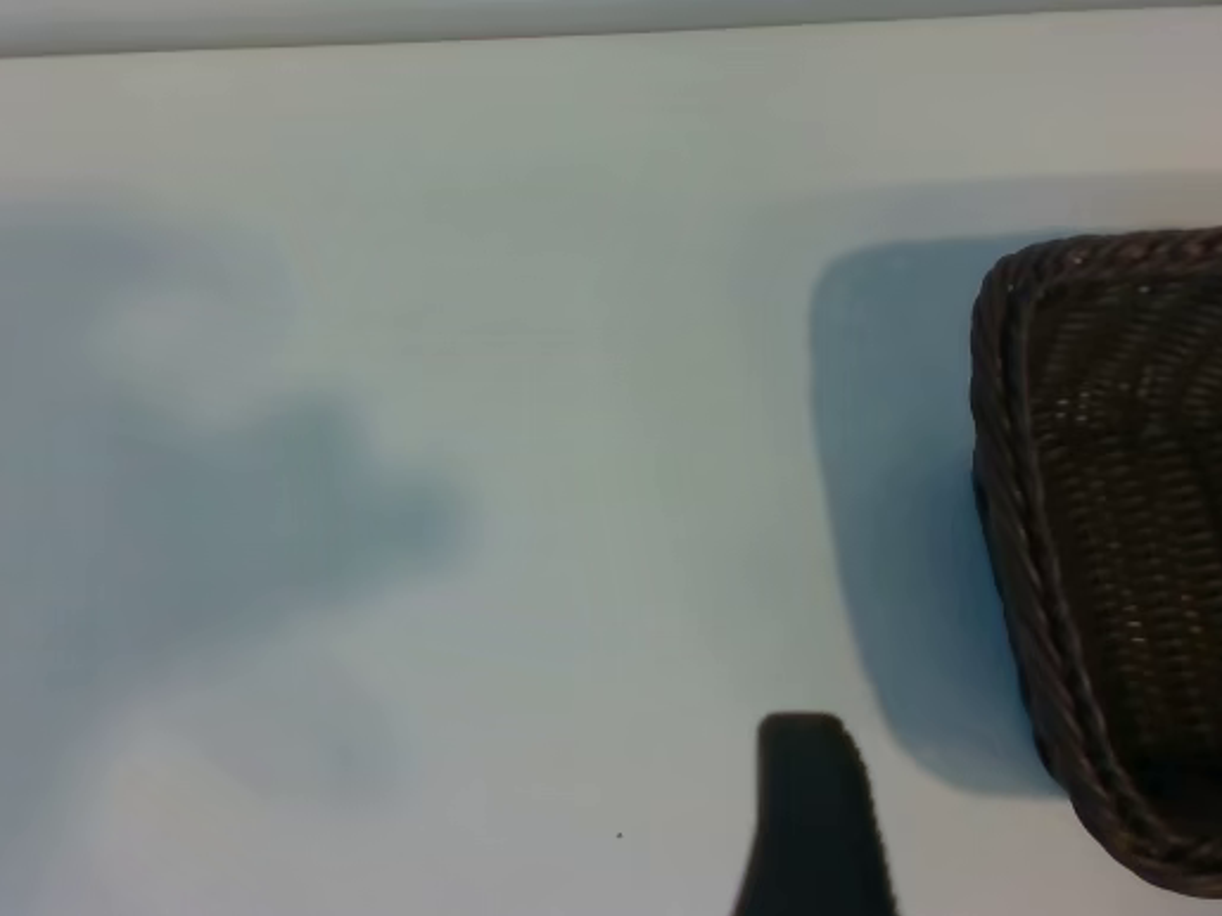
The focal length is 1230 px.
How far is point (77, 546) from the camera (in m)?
0.429
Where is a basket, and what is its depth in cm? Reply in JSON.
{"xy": [1152, 390], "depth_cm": 48.2}
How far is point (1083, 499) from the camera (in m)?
0.472
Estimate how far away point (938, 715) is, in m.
0.426
